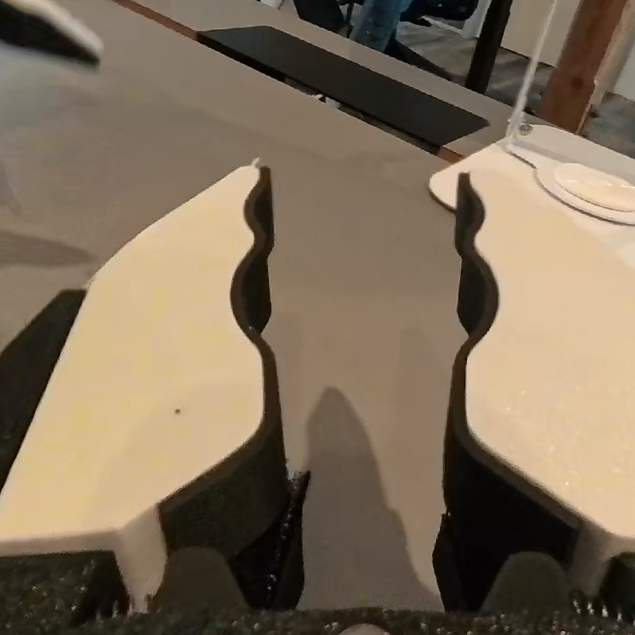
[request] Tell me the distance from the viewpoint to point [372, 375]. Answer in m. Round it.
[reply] It's 0.25 metres away.
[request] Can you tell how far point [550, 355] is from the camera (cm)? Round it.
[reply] 8 centimetres.
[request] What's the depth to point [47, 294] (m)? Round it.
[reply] Estimated at 0.25 metres.
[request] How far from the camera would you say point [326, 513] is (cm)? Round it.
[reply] 20 centimetres from the camera.
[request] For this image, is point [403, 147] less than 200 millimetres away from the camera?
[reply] No.
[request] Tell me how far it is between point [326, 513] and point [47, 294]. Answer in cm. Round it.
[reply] About 13 centimetres.
